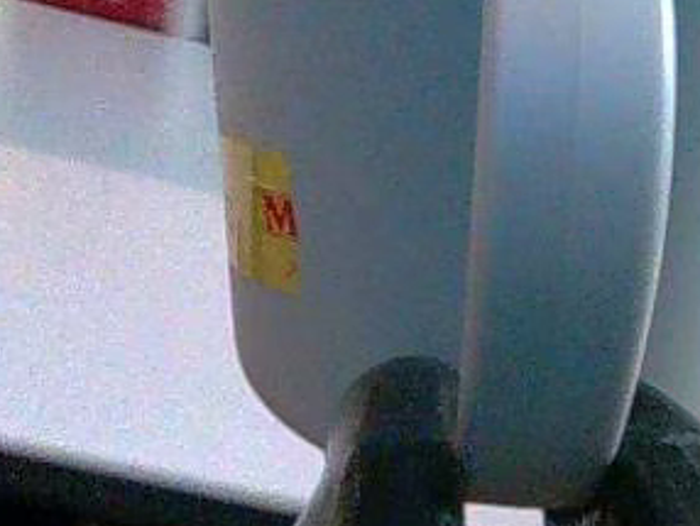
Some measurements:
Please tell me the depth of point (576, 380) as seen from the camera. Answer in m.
about 0.070 meters
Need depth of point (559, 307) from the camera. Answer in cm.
about 6.8 centimeters
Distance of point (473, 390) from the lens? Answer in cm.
about 7.3 centimeters
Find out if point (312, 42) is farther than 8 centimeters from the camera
yep
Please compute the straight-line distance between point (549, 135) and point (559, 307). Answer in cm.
about 1.2 centimeters
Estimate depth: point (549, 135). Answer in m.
about 0.067 meters
